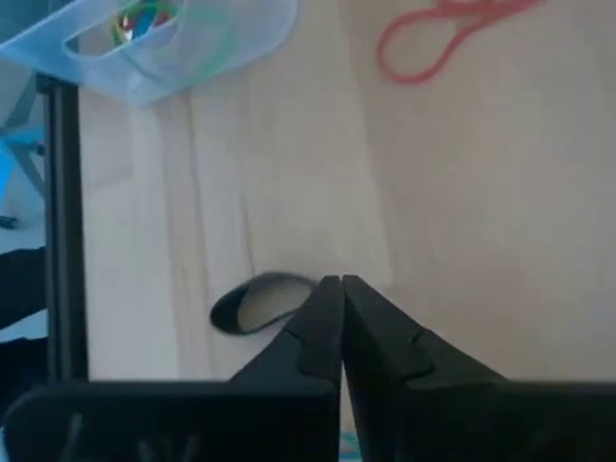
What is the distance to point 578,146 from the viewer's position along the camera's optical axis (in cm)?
15.3

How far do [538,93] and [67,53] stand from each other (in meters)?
0.20

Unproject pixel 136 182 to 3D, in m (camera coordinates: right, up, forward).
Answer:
(-0.099, 0.028, 0.240)

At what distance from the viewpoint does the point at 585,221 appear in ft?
0.49

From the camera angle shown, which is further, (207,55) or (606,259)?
(207,55)

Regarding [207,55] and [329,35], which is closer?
[329,35]

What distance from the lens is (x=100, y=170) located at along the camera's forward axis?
0.831ft

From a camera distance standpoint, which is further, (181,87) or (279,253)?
(181,87)

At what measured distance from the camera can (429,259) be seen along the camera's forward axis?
16.8 centimetres

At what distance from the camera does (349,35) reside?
198mm

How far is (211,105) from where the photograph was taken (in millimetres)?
226

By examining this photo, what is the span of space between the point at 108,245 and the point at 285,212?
0.380 feet

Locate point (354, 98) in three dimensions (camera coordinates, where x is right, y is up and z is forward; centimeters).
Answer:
(2.1, 6.1, 19.2)

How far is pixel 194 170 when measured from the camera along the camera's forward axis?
22.4 cm

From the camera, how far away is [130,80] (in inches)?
9.16

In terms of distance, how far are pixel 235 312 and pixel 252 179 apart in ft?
0.21

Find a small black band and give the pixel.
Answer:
[259, 304]

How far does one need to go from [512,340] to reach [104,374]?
0.675 feet
